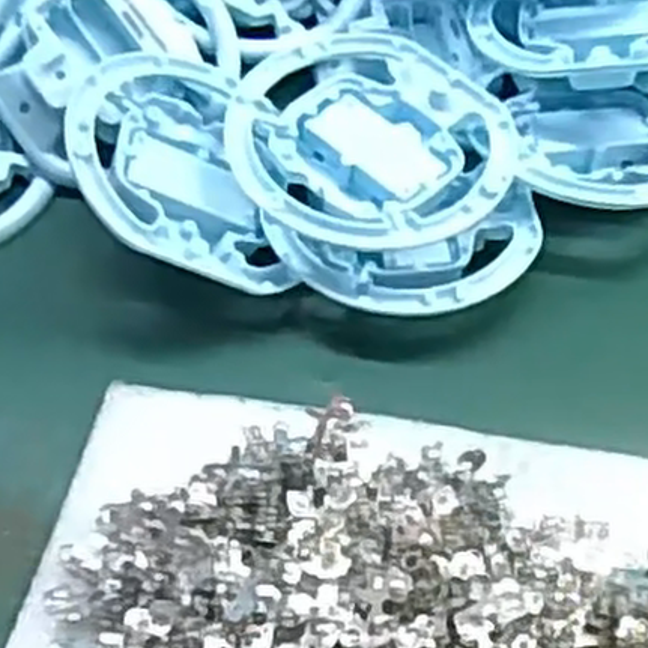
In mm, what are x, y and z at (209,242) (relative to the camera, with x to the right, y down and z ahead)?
(-42, -30, 417)

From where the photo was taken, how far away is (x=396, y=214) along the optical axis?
1.317ft

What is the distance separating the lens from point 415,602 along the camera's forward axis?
325 mm

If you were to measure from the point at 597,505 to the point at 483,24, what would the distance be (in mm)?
209

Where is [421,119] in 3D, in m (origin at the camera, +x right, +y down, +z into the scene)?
(0.038, -0.079, 0.441)

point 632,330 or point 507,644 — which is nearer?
point 507,644

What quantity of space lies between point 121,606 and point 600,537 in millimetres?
148

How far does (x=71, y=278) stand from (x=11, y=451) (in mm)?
76

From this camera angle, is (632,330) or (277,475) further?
(632,330)

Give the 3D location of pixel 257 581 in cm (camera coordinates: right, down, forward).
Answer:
(-1.9, 7.3, 31.9)

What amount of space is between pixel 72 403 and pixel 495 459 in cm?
14.9

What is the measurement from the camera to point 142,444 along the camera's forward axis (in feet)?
1.198

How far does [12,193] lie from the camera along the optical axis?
455 mm

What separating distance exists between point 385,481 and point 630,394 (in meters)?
0.124

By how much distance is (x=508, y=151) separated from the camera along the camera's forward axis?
0.421 meters

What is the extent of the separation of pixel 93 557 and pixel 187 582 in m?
0.037

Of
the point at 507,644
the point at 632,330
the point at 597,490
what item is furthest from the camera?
the point at 632,330

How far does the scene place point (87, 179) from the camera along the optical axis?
0.387 metres

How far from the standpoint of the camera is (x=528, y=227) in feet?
1.367

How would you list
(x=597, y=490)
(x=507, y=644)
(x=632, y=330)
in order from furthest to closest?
(x=632, y=330), (x=597, y=490), (x=507, y=644)

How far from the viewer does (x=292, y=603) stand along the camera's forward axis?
0.315 meters

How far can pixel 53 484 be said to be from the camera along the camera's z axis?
37.0 cm
